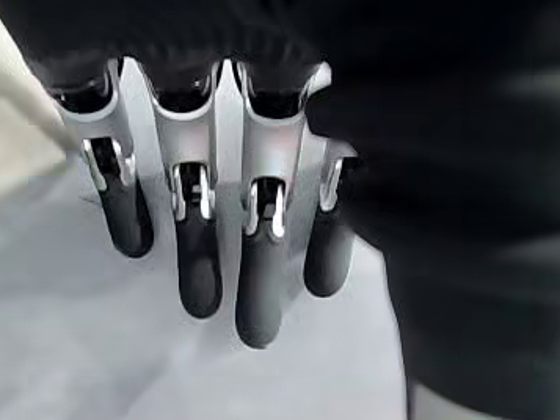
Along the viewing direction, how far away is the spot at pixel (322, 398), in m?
0.203 m.

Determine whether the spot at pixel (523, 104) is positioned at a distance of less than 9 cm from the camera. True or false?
True.

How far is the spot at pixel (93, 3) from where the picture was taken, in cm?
7.7 cm.

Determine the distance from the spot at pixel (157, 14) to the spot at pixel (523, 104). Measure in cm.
5.4 cm.

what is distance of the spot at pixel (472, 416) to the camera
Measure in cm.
6.5 cm.

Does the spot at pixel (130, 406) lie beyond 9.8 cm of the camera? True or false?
True.

